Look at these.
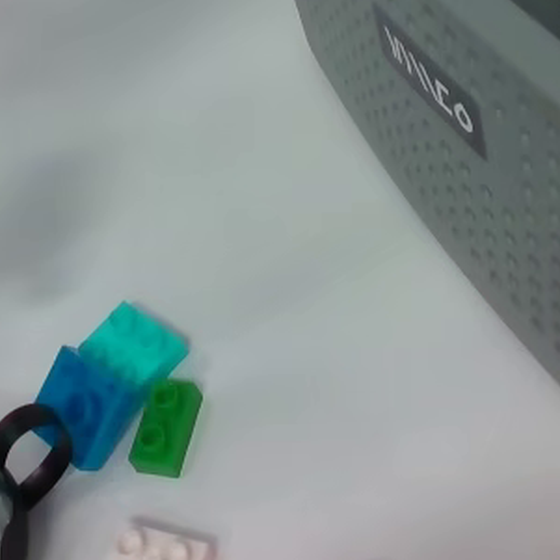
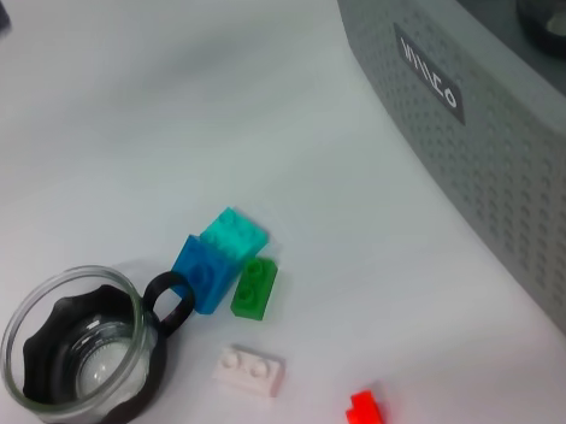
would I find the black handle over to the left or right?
Left.
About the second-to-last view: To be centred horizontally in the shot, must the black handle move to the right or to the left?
Right.
